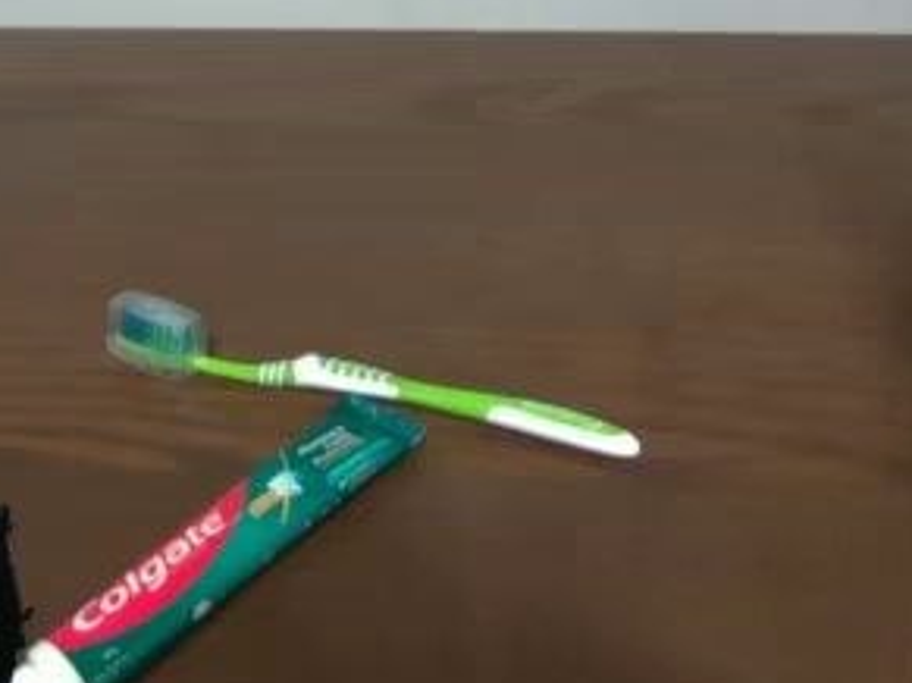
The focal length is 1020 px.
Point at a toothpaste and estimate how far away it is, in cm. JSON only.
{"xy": [111, 640], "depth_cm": 25.3}
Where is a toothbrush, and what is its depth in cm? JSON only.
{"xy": [152, 327], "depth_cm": 35.7}
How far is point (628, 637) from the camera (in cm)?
27.4
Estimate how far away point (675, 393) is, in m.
0.355
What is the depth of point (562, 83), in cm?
56.2
